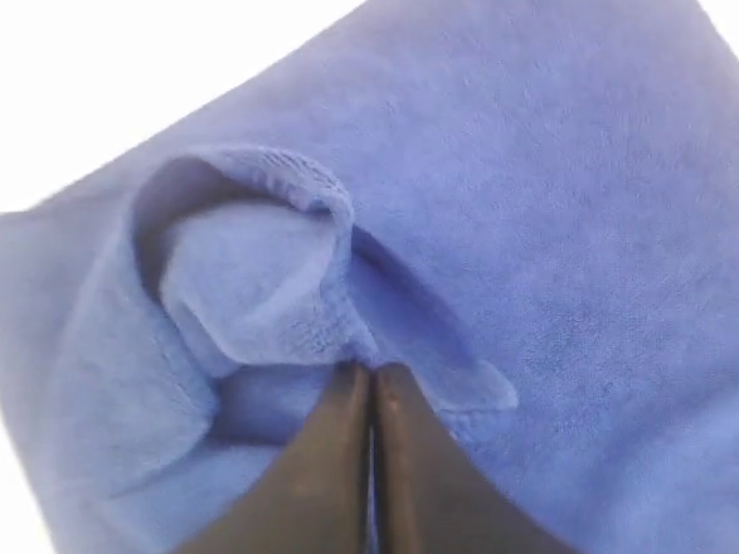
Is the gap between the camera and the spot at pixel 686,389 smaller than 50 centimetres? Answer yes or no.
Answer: Yes
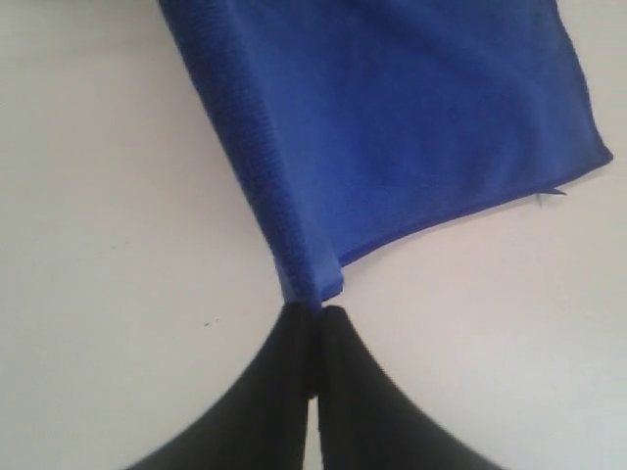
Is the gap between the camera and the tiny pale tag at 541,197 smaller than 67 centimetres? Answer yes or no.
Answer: Yes
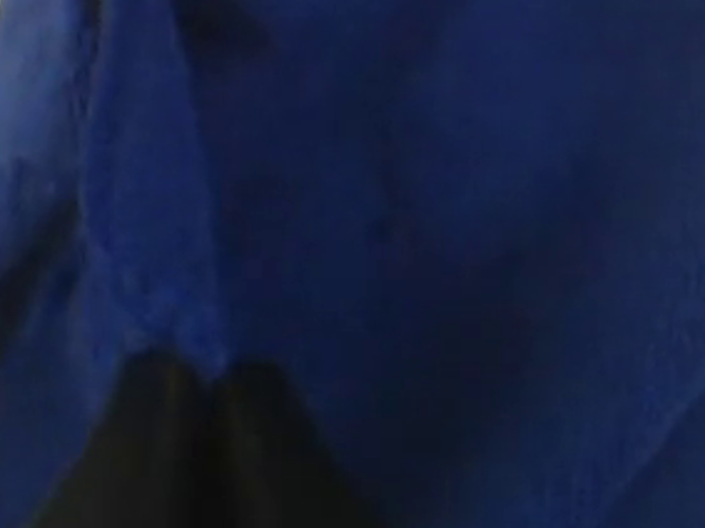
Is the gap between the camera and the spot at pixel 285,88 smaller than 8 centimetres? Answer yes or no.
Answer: No
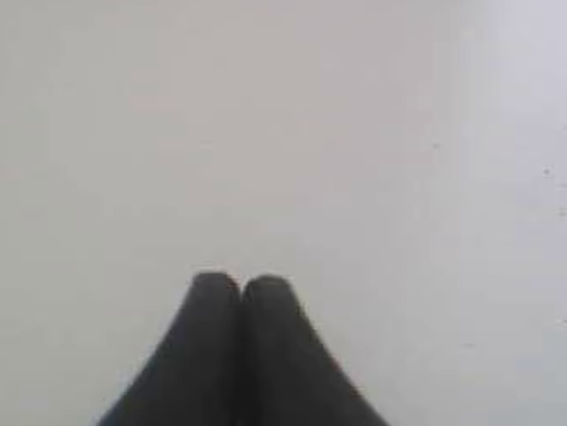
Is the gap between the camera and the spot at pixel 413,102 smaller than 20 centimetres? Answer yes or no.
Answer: No
